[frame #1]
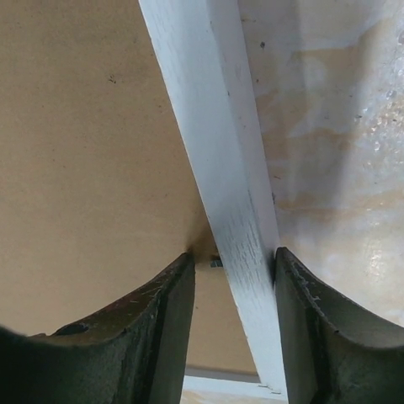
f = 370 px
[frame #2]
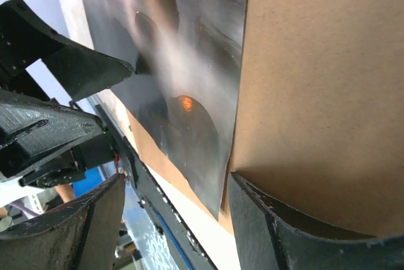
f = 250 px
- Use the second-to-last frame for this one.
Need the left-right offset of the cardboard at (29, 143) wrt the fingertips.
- 7.8 centimeters to the left
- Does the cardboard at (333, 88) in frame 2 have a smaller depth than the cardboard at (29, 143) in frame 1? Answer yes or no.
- yes
